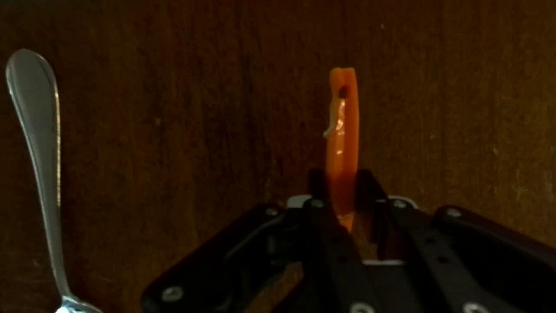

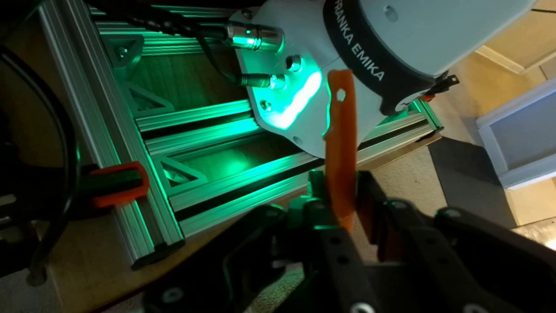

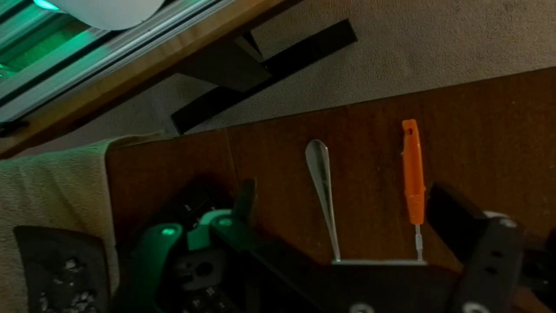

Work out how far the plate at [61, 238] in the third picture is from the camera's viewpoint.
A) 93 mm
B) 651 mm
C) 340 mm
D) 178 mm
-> C) 340 mm
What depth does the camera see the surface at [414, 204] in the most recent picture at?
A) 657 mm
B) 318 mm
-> B) 318 mm
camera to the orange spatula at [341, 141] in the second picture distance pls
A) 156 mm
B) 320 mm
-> A) 156 mm
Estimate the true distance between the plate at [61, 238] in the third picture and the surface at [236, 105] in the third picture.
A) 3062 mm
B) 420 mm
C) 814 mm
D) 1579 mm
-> C) 814 mm
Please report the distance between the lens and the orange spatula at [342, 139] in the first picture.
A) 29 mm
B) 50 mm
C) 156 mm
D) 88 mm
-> C) 156 mm
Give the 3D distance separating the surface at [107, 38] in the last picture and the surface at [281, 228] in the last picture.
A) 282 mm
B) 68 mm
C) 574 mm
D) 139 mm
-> A) 282 mm
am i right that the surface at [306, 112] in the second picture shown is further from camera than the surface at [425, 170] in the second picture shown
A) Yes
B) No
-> B) No
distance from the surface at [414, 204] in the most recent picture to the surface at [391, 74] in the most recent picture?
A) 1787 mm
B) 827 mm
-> B) 827 mm
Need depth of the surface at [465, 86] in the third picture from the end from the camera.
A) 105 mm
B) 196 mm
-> B) 196 mm
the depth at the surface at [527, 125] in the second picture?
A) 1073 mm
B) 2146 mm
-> B) 2146 mm
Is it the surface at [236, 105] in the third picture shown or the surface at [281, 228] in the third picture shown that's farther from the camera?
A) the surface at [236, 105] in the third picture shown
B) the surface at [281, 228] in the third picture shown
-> A) the surface at [236, 105] in the third picture shown
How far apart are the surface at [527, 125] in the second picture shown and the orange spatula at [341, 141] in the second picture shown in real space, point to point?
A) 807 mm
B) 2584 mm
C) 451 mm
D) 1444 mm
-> B) 2584 mm
